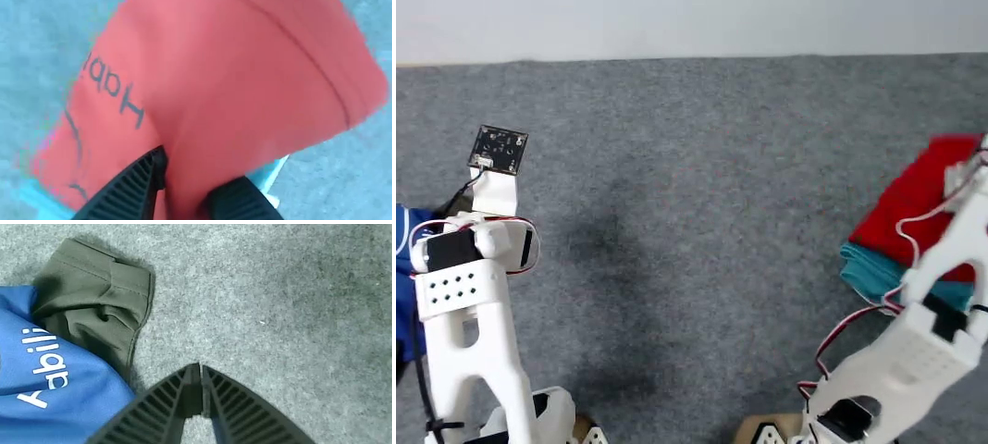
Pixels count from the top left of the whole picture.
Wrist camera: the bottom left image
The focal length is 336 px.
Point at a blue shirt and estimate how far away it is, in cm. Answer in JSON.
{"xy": [34, 420], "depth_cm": 20.1}
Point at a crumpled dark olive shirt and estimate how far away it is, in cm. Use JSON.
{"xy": [94, 296], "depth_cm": 22.5}
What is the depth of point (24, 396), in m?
0.202
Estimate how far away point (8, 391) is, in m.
0.209
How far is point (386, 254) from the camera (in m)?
0.208
